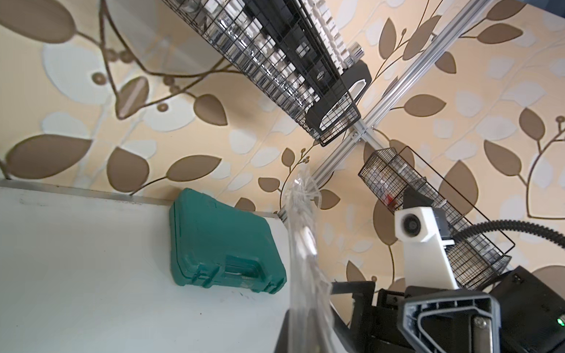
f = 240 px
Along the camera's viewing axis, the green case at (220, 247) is 47.0 centimeters out.
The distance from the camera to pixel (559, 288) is 48.8 centimeters.
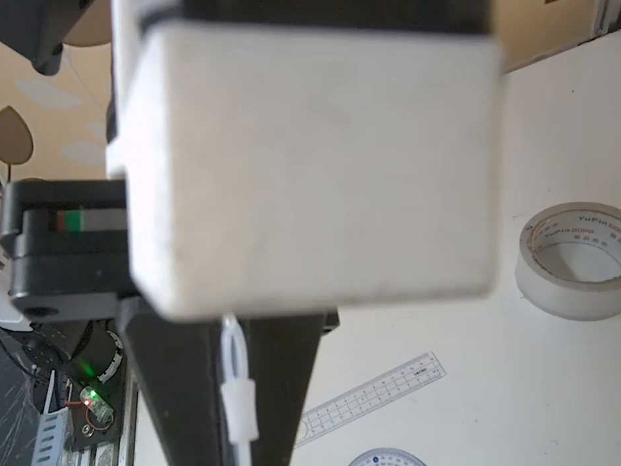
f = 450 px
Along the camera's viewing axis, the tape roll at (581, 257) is 46.0 centimeters out.
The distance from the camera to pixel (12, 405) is 51.6 centimeters.
